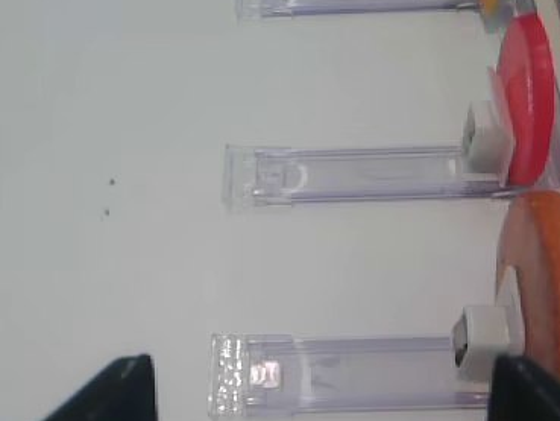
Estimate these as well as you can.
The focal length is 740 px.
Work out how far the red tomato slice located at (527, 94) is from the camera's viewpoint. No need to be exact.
33 centimetres
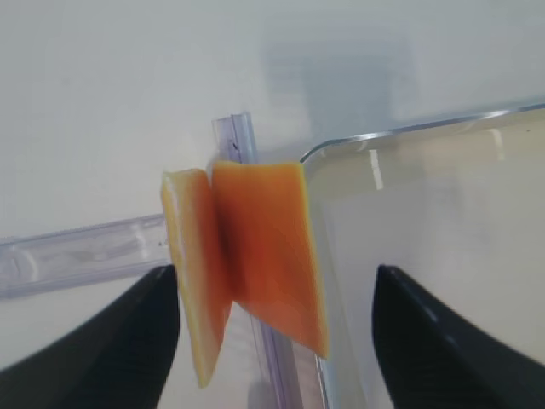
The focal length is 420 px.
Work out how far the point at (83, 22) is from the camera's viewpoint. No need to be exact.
24 centimetres
